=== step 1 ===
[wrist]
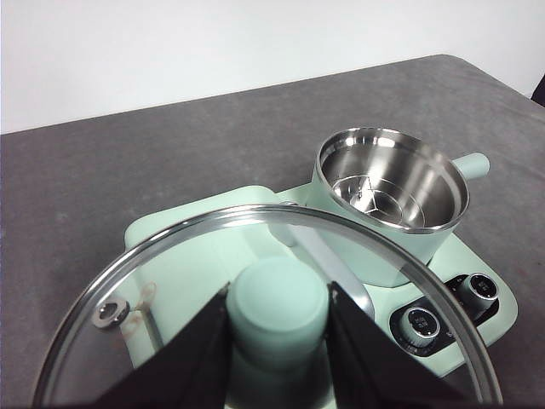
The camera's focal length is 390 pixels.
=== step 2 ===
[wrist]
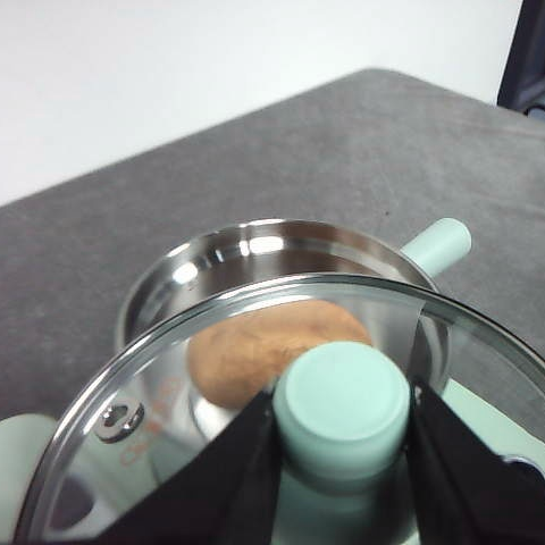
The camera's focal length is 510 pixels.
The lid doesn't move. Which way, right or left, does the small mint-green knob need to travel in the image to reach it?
Left.
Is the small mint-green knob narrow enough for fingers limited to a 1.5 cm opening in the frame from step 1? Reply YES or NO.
NO.
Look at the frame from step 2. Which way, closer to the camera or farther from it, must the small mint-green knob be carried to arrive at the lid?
Farther.
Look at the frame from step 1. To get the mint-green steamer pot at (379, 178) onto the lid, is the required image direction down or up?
Down.
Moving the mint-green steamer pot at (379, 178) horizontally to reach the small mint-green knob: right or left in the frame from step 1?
Left.
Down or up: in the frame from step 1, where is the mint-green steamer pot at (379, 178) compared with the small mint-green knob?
Up.
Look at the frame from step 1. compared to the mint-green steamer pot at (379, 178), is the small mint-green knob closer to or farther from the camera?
Closer.
